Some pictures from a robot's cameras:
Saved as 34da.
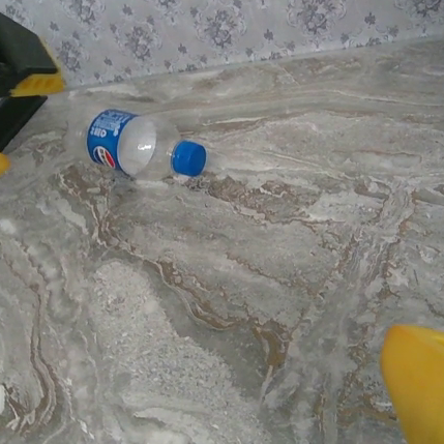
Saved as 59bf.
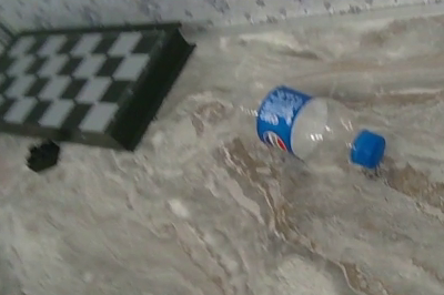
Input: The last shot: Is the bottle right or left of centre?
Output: Right.
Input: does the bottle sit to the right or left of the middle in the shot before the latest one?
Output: Left.
